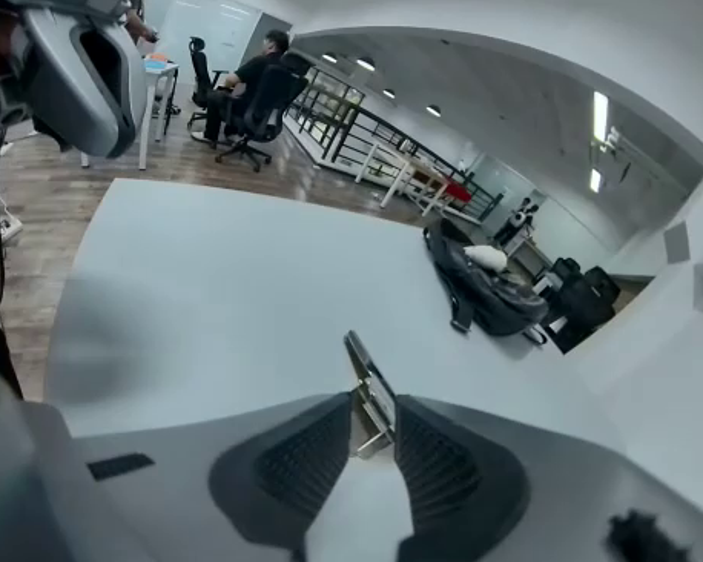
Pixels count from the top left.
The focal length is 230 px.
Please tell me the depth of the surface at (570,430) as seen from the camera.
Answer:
Estimated at 30 cm.
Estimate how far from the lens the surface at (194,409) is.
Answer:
About 15 cm.
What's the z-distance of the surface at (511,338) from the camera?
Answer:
It's 46 cm away.
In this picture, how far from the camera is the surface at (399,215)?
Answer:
Roughly 321 cm.
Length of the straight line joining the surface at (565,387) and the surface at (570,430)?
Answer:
Looks like 16 cm.
